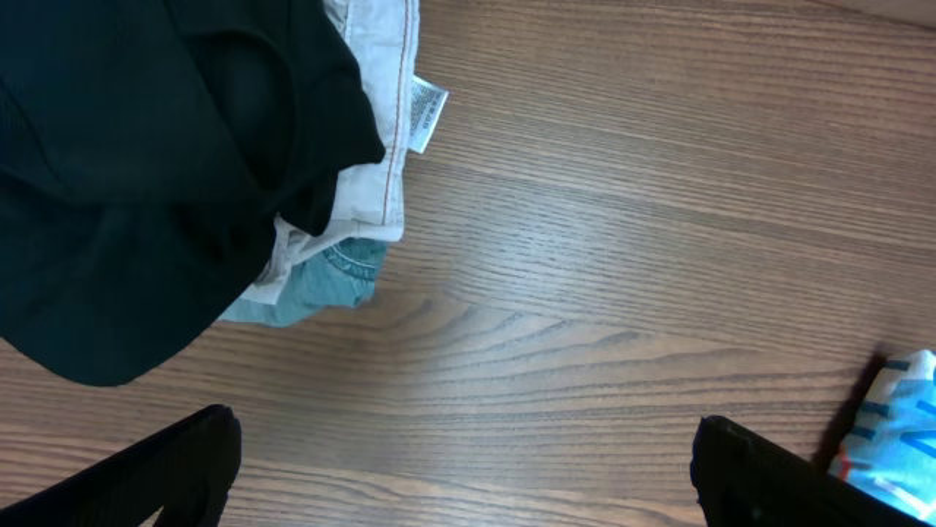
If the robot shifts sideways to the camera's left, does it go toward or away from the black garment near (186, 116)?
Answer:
toward
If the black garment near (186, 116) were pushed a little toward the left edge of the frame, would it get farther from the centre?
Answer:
yes
